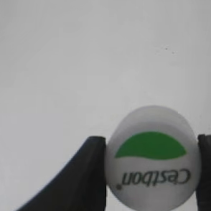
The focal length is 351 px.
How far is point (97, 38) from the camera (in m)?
0.250
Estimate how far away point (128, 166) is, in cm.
10.8
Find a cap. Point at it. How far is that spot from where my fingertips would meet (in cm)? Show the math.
Where the fingertips would meet: at (153, 162), depth ~ 12.1 cm
Cap: at (153, 169), depth ~ 10.7 cm
Ahead = object depth - fingertip depth = 10.7 - 12.1 = -1.4 cm
Right of the fingertips ~ 0.0 cm
Down from the fingertips ~ -0.1 cm
Distance = sqrt(ahead**2 + right**2 + down**2) = sqrt((-1.4)**2 + 0.0**2 + (-0.1)**2) = 1.4 cm
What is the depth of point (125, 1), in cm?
24.3
